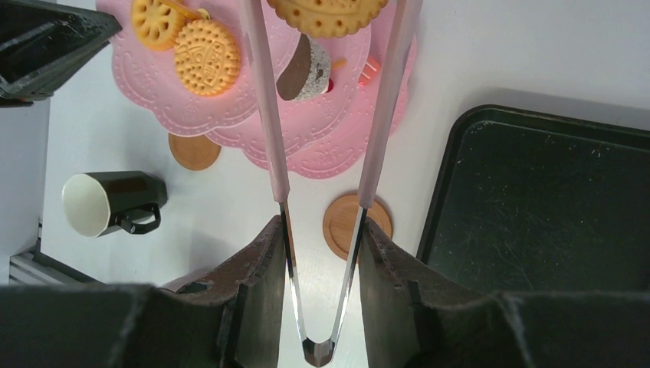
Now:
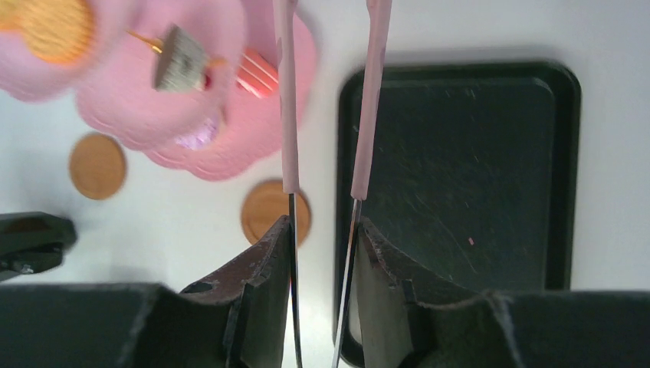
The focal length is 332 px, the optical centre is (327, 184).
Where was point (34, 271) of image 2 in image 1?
[136, 229]
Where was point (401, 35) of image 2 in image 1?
[534, 74]
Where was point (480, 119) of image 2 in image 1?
[598, 183]
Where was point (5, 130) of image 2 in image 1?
[117, 86]
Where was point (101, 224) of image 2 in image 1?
[190, 191]
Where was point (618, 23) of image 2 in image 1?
out of view
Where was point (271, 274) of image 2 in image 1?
on the gripper
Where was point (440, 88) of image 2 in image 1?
[562, 140]
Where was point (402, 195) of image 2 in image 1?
[490, 238]
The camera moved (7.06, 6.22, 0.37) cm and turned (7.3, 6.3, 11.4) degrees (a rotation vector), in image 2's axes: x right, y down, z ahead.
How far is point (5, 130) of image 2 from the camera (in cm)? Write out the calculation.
Match in image 1: (117, 86)
Lens distortion: small
Without the rotation = (117, 86) rotated by (-7.3, -6.3, -11.4) degrees = (55, 173)
Shift in x = 55 − 5 = 50 px
Pixels from centre = 55 − 327 = -272 px
Depth = (focal length × move right − pixels from centre × move ahead) / shift = (332 × 7.06 − (-272) × 0.37) / 50 = (2343.92 − (-100.64)) / 50 = 2444.56 / 50 = 48.9 cm
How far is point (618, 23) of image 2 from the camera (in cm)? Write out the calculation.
Match in image 1: out of view, so can't triangulate
Depth by eye ≈ 33.1 cm
